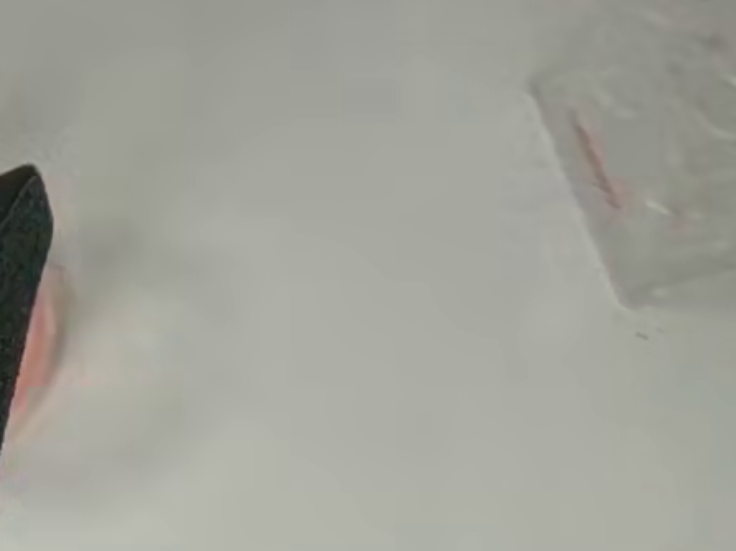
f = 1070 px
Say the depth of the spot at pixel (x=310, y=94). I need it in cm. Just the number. 36.4
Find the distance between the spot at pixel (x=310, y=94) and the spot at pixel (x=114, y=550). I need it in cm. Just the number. 16.2
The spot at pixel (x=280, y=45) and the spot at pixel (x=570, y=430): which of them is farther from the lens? spot at pixel (x=280, y=45)
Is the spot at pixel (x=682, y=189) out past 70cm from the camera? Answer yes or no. No.
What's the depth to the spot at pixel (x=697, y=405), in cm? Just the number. 31.9
